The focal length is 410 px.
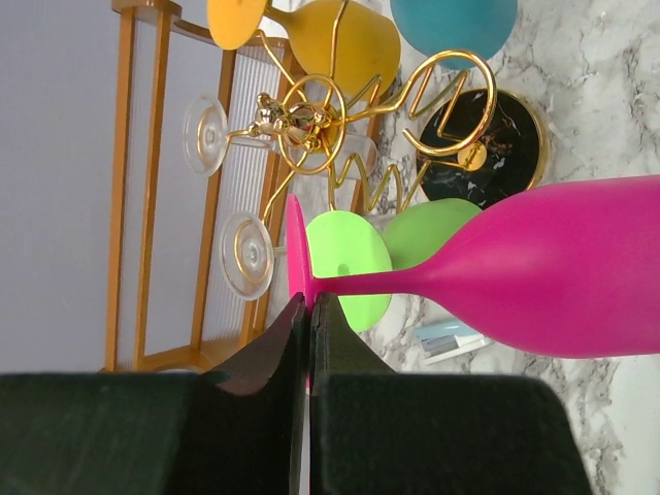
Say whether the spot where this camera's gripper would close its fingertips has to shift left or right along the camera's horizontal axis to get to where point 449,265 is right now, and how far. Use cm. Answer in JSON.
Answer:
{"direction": "right", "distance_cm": 5.3}

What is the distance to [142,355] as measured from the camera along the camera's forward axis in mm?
507

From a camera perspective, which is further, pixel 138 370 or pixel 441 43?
pixel 138 370

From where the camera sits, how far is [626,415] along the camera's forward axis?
41.3 cm

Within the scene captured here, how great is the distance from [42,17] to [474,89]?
1.914 ft

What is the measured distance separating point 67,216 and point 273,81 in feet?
1.250

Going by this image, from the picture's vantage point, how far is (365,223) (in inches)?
9.13

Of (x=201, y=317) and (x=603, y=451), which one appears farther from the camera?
(x=201, y=317)

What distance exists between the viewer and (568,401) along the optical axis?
0.448 metres

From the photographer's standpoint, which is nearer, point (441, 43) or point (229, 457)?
point (229, 457)

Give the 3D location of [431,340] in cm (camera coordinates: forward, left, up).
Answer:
(52.6, -12.7, -11.4)

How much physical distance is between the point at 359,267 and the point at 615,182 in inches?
5.18

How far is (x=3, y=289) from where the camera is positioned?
570 millimetres

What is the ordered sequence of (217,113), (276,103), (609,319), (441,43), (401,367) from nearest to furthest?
(609,319) < (276,103) < (441,43) < (217,113) < (401,367)

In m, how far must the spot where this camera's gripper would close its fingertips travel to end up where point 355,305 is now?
0.094

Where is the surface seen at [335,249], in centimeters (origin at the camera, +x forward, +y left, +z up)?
(24.8, -0.1, 0.2)

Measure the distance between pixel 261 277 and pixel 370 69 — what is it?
0.729 feet

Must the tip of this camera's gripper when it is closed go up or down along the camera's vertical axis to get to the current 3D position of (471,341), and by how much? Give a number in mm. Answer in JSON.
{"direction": "down", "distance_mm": 90}

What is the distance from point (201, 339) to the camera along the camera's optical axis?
2.222 ft

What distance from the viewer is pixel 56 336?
63.1 cm

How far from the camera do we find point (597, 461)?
1.424 feet

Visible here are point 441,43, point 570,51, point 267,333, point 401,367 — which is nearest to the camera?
point 267,333

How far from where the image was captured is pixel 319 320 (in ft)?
0.373

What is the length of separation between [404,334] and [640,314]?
452 mm

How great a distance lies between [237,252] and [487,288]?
0.217m

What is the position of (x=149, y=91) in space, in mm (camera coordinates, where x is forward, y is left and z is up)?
(450, 207, 181)

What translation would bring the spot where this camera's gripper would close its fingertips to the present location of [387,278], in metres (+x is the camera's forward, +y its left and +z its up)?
(0.009, -0.028, 0.008)
